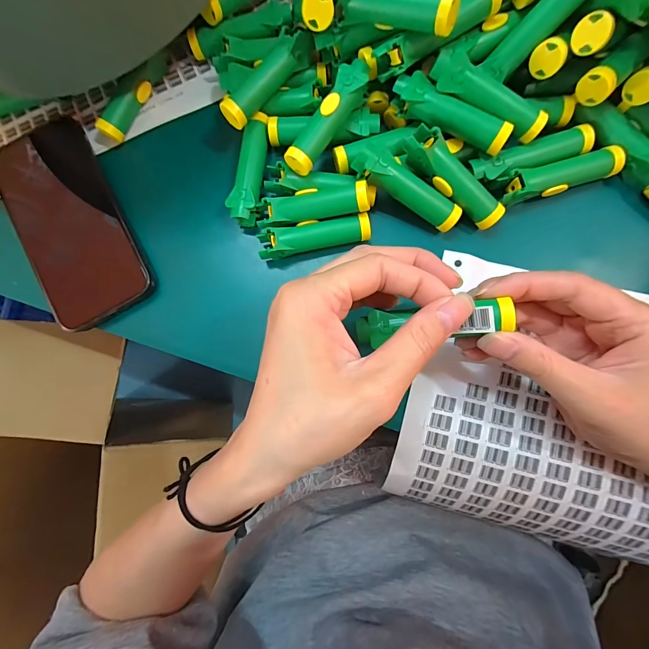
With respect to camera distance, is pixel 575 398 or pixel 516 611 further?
pixel 516 611

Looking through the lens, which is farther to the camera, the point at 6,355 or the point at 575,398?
the point at 6,355

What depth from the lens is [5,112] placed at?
0.907ft

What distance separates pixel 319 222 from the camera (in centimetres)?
23.7

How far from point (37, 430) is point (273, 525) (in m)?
0.40

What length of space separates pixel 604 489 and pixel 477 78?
0.28 m

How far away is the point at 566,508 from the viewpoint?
0.22 metres

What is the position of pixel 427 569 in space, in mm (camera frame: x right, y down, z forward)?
(89, 212, 283)

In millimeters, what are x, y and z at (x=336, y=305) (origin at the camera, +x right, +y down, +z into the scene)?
(5, -9, 144)

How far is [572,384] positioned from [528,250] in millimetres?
131

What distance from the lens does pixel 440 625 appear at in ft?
0.89

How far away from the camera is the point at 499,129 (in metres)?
0.21

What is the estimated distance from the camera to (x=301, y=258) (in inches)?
9.82

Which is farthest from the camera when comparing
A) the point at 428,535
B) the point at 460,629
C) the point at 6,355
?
the point at 6,355

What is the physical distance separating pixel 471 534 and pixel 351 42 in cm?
43.5

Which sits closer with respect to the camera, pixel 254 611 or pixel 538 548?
pixel 254 611

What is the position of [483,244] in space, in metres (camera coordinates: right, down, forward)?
(0.118, -0.060, 0.245)

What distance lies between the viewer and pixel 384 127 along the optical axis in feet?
0.82

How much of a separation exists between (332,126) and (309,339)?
0.544ft

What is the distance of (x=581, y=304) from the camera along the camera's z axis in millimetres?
164

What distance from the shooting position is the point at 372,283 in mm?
155

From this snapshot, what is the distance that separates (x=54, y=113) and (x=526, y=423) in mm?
440

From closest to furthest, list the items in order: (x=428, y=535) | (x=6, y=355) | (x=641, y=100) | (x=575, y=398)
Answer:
(x=575, y=398), (x=641, y=100), (x=428, y=535), (x=6, y=355)
